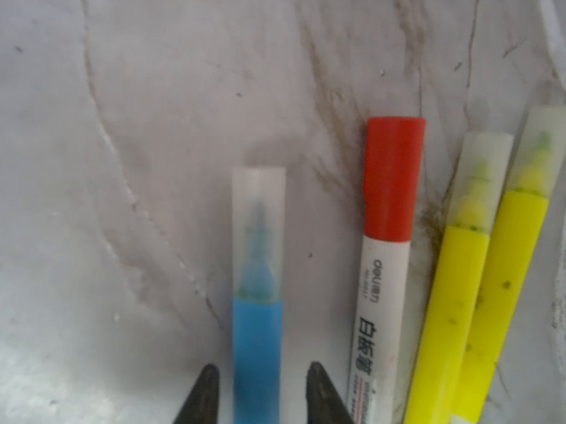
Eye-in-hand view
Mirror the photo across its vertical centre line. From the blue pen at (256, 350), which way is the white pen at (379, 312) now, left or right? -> Left
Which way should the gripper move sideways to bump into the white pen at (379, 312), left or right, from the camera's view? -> Right
